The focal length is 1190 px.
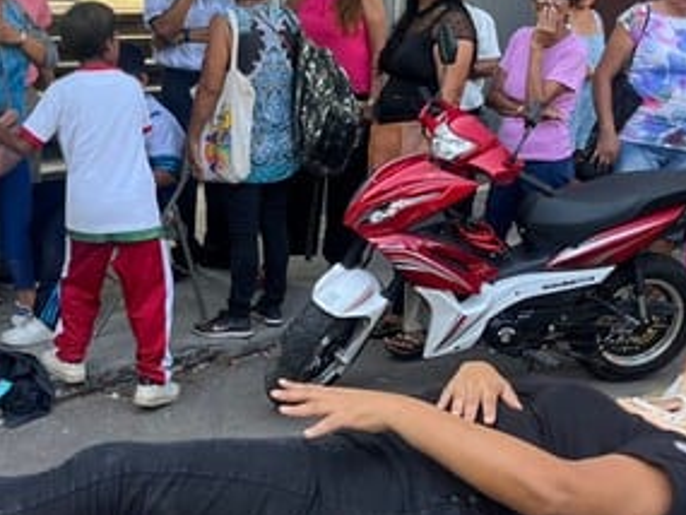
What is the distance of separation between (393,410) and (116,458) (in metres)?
0.52

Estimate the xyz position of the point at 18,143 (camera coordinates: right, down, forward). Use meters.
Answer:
(-1.25, -0.44, 4.53)

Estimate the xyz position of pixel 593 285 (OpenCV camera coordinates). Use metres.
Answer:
(1.04, 0.12, 4.99)

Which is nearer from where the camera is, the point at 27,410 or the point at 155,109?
the point at 27,410

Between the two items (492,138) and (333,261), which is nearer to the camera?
(492,138)

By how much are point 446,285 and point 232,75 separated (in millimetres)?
1332

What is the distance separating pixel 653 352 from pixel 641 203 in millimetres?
814

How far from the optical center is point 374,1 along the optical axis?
5.94m

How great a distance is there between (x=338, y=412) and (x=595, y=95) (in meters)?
4.07

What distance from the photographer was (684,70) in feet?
18.5

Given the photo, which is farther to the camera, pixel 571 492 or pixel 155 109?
pixel 155 109

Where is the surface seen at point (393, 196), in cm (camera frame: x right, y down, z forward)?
(19, -24, 460)

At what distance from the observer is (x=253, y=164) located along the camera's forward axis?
5.31 m

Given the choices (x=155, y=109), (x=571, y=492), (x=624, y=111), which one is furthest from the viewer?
(x=624, y=111)

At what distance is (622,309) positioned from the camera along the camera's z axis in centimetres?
518

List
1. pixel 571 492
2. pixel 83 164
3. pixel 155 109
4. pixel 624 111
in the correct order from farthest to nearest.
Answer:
pixel 624 111 > pixel 155 109 > pixel 83 164 > pixel 571 492

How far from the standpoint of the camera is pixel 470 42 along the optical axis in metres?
5.42

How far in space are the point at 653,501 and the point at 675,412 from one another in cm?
36

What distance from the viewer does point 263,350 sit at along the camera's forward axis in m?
5.48

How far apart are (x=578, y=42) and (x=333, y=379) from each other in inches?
91.0

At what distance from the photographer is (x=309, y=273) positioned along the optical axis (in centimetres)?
682

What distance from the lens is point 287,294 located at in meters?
6.32

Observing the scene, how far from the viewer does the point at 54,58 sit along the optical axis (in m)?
5.38
